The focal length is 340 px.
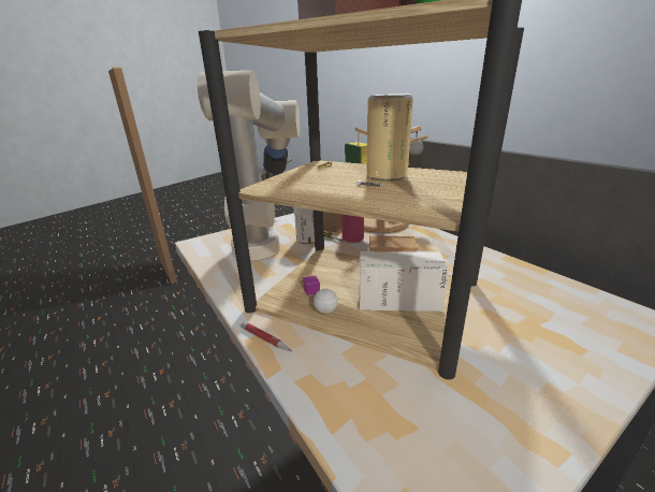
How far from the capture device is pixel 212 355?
1402mm

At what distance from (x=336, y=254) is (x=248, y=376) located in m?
0.797

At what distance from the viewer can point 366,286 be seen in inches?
21.04

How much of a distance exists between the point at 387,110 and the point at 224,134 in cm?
22.7

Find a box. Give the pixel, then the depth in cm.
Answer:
(392,243), 74.5 cm

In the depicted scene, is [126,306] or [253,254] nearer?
[253,254]

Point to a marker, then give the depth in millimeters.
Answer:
[264, 335], 504 millimeters

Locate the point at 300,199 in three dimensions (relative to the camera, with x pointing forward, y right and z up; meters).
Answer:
(0.452, -0.037, 0.063)

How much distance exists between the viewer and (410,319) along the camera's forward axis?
0.530 meters

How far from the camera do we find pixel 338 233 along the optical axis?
867 millimetres

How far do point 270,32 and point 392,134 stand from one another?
0.210 meters

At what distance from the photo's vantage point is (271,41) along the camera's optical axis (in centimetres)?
44.1

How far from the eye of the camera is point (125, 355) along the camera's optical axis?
1.419 metres

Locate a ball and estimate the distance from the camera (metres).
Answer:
(325,301), 0.529 metres

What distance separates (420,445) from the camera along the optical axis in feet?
1.164

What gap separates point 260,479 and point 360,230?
2.493 ft

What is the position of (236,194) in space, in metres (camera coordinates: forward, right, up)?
(0.486, -0.131, 0.074)

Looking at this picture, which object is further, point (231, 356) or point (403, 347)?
point (231, 356)

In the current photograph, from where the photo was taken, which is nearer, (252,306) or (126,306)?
(252,306)

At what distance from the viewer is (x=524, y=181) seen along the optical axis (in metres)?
0.747
